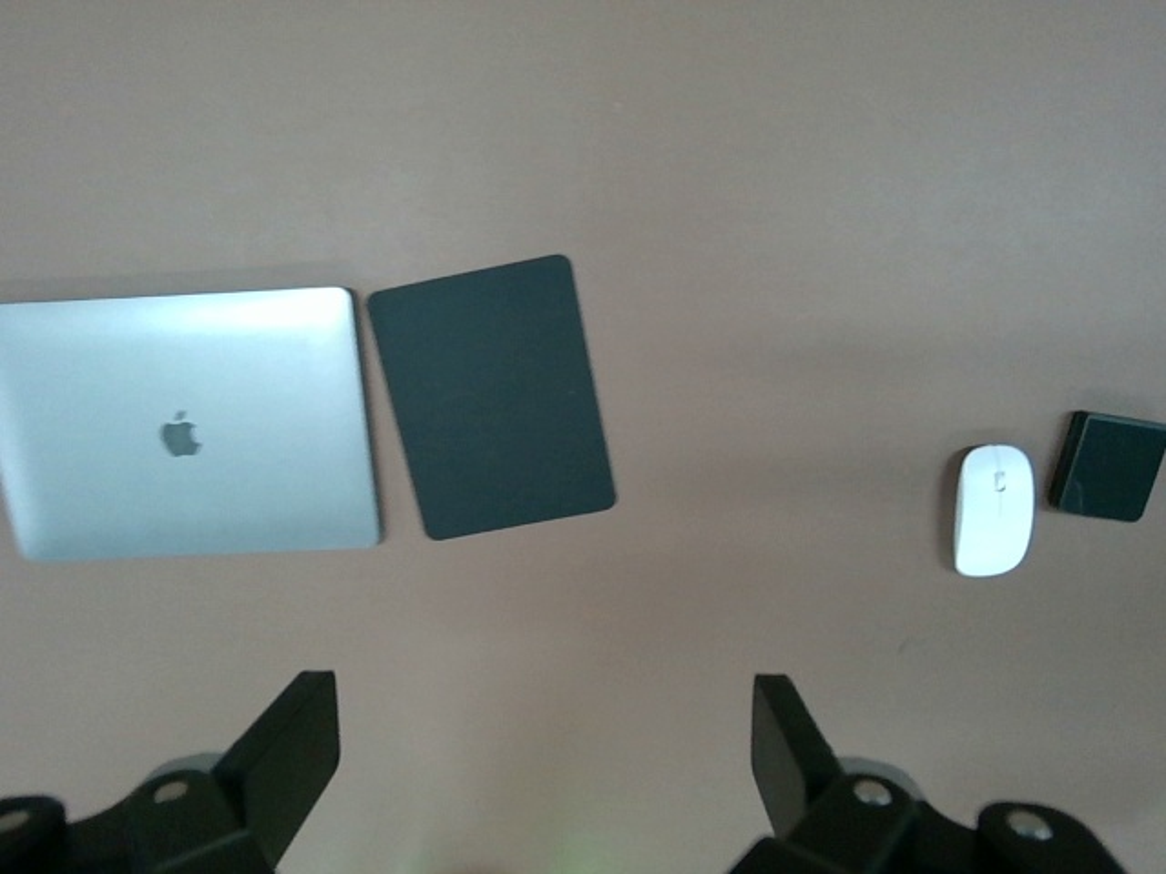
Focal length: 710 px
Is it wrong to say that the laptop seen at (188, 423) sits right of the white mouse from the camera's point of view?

yes

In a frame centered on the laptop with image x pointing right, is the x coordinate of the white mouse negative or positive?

positive

